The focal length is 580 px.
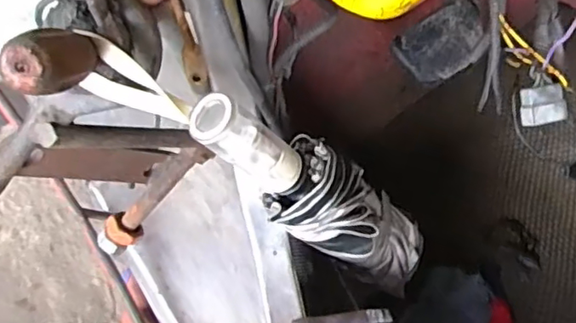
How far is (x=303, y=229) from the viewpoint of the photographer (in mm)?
409

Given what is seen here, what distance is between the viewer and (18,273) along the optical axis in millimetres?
1269

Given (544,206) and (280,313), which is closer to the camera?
(280,313)

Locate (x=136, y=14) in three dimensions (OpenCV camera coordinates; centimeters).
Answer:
(-8.4, -8.2, 33.1)

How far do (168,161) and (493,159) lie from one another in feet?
1.227

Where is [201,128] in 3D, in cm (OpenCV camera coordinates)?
(-4.9, -1.8, 33.3)

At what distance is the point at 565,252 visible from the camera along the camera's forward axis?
621 millimetres

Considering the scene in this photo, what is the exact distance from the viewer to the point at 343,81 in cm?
74.0

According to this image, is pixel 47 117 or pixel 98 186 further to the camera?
pixel 98 186

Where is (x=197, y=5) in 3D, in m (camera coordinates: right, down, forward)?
(-0.052, -0.090, 0.345)

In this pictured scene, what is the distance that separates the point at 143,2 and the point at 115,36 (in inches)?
1.57

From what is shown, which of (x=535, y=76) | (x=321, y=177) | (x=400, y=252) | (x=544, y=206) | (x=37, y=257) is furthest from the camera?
(x=37, y=257)

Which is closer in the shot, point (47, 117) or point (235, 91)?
point (47, 117)

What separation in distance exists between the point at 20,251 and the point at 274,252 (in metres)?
1.061

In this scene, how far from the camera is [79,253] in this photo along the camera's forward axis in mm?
1256

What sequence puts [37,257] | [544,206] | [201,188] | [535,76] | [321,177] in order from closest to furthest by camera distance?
[321,177] < [535,76] < [544,206] < [201,188] < [37,257]

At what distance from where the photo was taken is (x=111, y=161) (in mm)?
452

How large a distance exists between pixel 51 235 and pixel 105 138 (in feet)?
3.381

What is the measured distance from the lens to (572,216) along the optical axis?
63.9 cm

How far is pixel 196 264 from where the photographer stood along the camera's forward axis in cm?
71.5

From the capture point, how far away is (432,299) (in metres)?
0.577

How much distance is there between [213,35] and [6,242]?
45.27 inches
